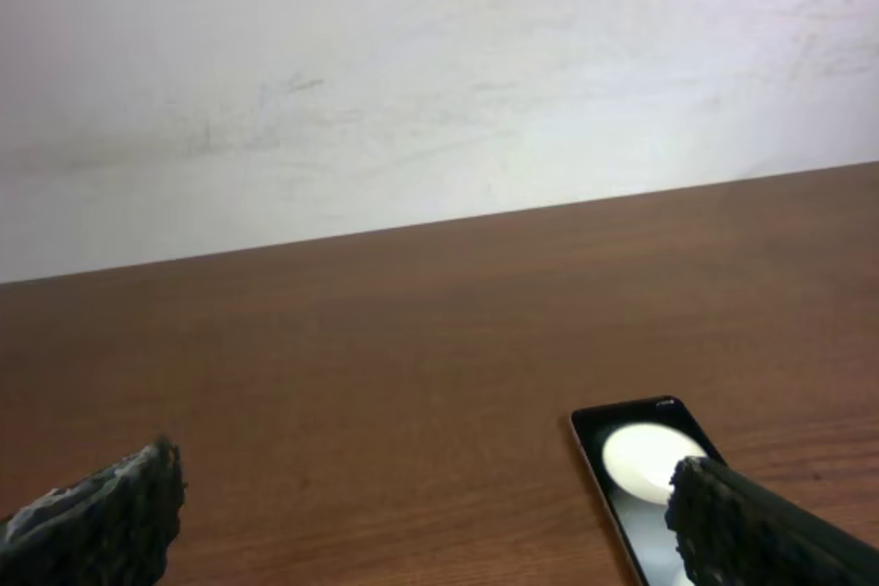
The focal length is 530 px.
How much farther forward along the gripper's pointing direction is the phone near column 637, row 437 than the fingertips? 0.167 m.
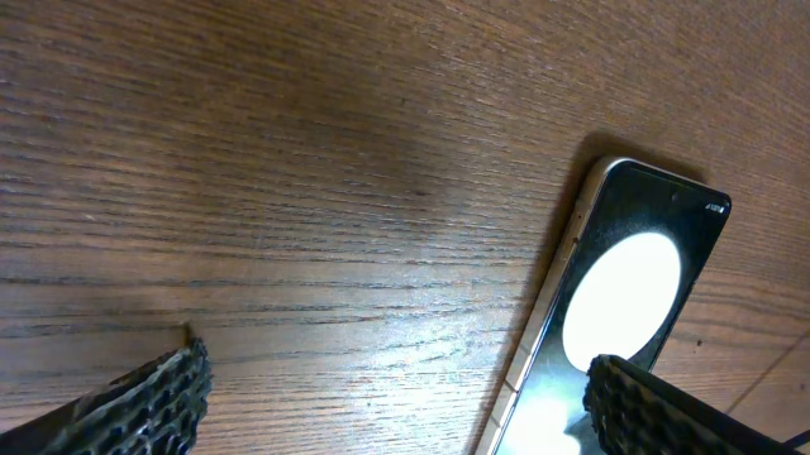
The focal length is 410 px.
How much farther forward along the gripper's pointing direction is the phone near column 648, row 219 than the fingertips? 0.050 m.
